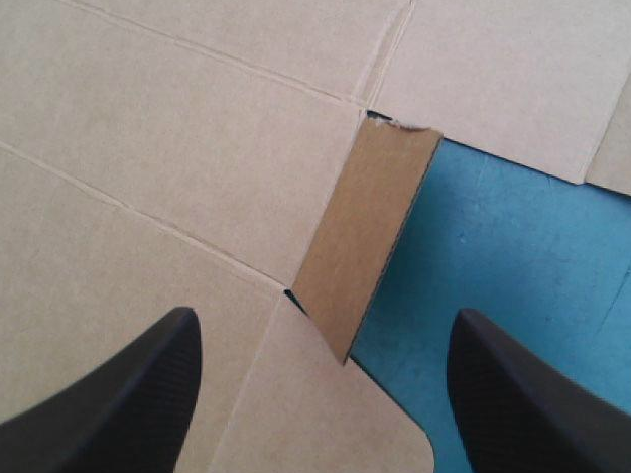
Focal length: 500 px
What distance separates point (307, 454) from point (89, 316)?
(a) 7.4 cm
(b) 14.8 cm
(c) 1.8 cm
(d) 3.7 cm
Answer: b
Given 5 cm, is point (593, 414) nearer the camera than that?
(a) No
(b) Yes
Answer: a
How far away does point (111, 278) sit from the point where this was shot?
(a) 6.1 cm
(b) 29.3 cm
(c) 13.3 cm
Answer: b
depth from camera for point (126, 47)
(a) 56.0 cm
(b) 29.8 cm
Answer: b
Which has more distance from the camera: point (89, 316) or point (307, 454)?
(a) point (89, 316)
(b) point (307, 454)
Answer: a
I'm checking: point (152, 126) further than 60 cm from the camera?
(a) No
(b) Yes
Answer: a
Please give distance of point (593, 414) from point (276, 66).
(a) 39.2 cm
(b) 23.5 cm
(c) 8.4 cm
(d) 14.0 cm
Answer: b
